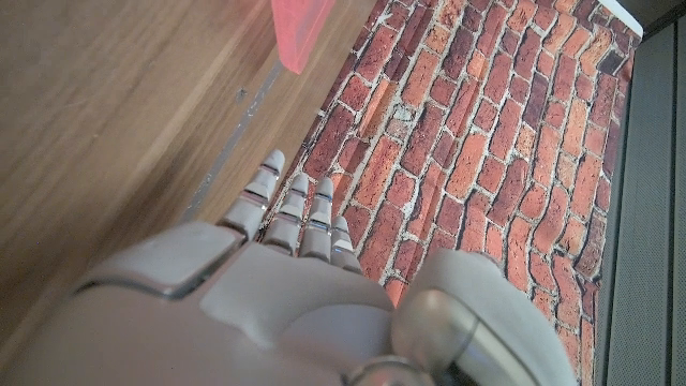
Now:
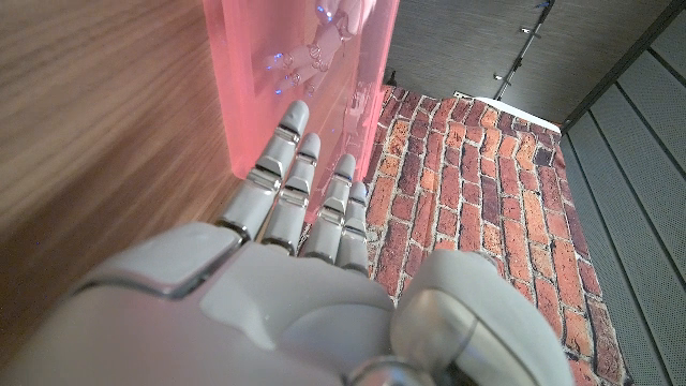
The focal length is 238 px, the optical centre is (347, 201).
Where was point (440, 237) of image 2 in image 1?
[474, 130]
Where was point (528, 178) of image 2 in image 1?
[585, 85]
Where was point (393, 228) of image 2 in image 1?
[429, 111]
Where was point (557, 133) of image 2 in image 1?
[639, 37]
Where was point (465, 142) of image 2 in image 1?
[530, 26]
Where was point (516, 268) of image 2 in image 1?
[539, 173]
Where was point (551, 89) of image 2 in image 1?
out of view
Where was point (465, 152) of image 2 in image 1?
[526, 40]
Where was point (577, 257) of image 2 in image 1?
[600, 174]
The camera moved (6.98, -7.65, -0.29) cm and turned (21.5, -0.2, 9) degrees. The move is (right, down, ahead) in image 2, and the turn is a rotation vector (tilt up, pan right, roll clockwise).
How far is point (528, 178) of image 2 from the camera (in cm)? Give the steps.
In image 1: (585, 85)
Lens distortion: small, but non-square pixels can throw off triangulation
Depth: about 84.3 cm
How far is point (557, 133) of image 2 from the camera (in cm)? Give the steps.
In image 1: (639, 37)
Lens distortion: small, but non-square pixels can throw off triangulation
Depth: about 97.6 cm
